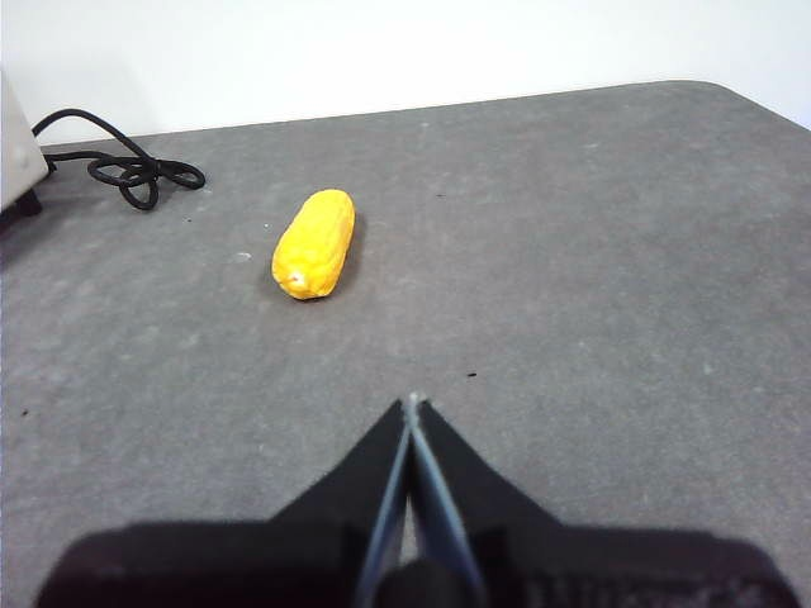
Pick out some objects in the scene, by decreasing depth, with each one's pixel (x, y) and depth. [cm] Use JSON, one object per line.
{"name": "black cable", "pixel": [142, 167], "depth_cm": 54.2}
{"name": "yellow squash", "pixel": [308, 260], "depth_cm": 36.6}

